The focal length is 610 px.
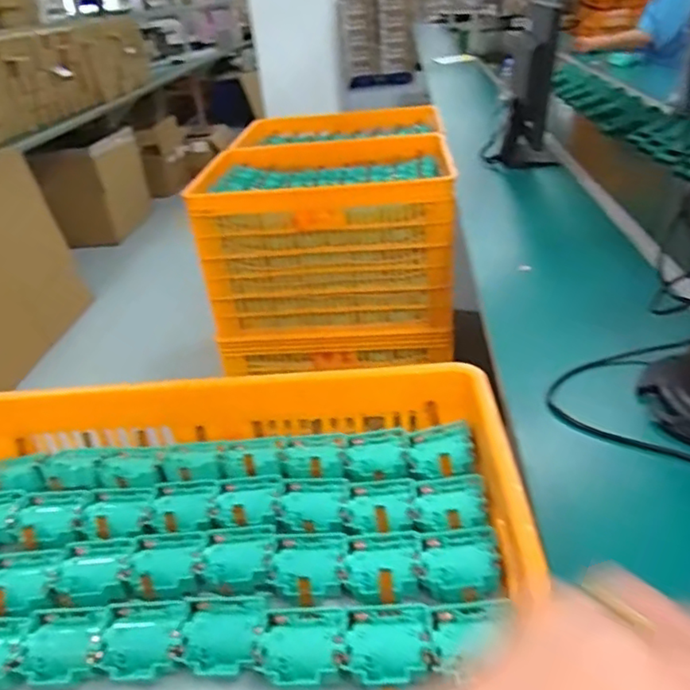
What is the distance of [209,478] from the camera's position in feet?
2.327

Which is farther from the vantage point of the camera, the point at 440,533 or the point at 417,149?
the point at 417,149

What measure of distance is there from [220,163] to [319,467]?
126.1cm

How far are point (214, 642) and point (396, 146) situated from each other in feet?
4.894

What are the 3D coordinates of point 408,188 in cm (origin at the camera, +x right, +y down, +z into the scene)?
(14.8, -36.7, 142.1)

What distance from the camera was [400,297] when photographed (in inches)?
62.06

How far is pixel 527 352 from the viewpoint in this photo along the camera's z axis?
4.673ft

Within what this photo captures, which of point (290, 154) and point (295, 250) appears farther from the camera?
point (290, 154)

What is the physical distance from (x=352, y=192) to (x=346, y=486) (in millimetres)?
921

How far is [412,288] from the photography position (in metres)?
1.564

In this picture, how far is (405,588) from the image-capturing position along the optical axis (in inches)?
21.55

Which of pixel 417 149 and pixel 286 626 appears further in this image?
pixel 417 149

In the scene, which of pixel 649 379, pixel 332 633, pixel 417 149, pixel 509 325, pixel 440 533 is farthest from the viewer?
pixel 417 149

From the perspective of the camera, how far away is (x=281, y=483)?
694mm

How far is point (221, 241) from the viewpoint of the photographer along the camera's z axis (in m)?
1.504

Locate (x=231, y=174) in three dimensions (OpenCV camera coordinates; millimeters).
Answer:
(-318, -478, 1697)

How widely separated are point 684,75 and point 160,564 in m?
2.078

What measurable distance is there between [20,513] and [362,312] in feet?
3.483

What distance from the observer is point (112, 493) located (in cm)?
70.7

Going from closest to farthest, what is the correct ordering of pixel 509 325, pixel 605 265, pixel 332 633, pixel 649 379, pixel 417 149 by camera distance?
pixel 332 633 → pixel 649 379 → pixel 605 265 → pixel 509 325 → pixel 417 149

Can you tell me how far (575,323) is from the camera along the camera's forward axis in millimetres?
1324

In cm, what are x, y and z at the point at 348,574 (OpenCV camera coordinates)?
(0.3, 22.3, 58.8)

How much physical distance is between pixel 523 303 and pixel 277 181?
0.770 m
